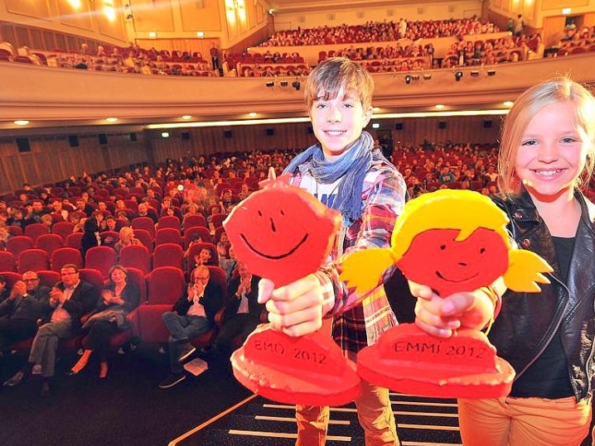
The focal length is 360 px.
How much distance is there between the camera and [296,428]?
2284 millimetres

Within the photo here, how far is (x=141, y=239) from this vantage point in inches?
213

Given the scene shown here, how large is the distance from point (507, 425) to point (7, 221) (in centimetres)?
824

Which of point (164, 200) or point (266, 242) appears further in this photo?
point (164, 200)

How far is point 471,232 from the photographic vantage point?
660 millimetres

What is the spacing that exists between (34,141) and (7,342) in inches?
445

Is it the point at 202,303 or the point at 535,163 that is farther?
the point at 202,303

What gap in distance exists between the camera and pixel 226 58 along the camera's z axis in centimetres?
1611

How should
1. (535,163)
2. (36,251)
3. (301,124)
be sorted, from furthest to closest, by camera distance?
(301,124) → (36,251) → (535,163)

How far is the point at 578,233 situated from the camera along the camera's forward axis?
0.95 metres

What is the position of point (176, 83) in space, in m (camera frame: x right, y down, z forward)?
(-3.47, -4.04, 10.48)

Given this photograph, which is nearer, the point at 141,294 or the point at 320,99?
the point at 320,99

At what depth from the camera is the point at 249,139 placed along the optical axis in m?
18.9

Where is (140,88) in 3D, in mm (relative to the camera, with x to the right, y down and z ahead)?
(-4174, -3574, 9713)

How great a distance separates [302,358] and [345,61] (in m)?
0.81

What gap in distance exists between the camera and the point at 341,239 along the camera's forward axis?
1039 millimetres

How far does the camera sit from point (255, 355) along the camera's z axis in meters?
0.81

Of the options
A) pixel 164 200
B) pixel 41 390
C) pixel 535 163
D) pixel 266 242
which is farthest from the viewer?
pixel 164 200

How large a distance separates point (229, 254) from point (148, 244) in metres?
1.84

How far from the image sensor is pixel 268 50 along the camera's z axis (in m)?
17.5

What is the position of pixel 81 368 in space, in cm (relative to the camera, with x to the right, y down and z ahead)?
(-202, 137, 342)

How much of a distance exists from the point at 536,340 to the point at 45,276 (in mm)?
4699

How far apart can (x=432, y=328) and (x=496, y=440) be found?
25.2 inches
